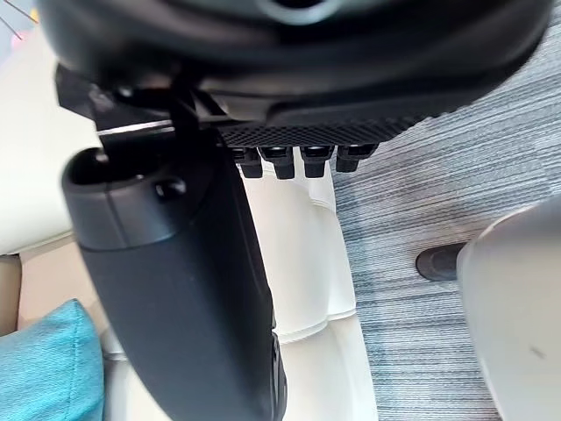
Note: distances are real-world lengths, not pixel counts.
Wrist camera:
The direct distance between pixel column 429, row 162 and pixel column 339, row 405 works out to 485 mm.
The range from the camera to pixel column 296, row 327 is 279 mm.
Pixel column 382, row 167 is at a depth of 605 mm.
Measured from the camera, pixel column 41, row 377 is 241 mm away.
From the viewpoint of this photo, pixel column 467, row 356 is 491 mm away.
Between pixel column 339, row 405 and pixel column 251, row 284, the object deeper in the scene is pixel column 339, row 405.
